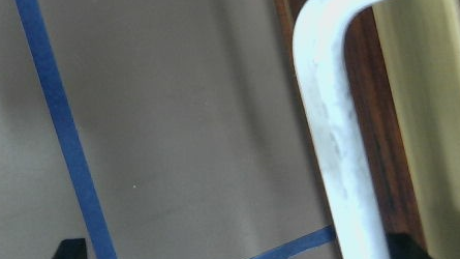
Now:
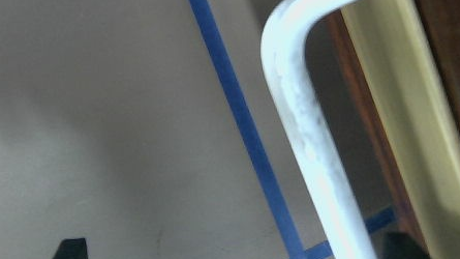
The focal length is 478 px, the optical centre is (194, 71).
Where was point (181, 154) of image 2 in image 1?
out of view
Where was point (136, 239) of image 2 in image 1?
out of view
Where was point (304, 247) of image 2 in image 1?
out of view
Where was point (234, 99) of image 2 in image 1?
[65, 140]
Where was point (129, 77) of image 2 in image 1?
out of view
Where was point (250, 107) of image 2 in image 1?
[84, 149]
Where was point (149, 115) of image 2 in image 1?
out of view
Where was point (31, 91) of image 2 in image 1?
out of view
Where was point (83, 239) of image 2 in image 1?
on the gripper
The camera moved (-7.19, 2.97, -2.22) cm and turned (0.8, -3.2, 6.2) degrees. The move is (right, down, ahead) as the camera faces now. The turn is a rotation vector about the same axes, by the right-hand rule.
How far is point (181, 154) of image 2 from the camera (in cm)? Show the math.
Match in image 1: out of view, so can't triangulate
Depth by eye: about 27.0 cm
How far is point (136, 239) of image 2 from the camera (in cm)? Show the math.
Match in image 1: out of view, so can't triangulate
Depth by eye: about 26.5 cm
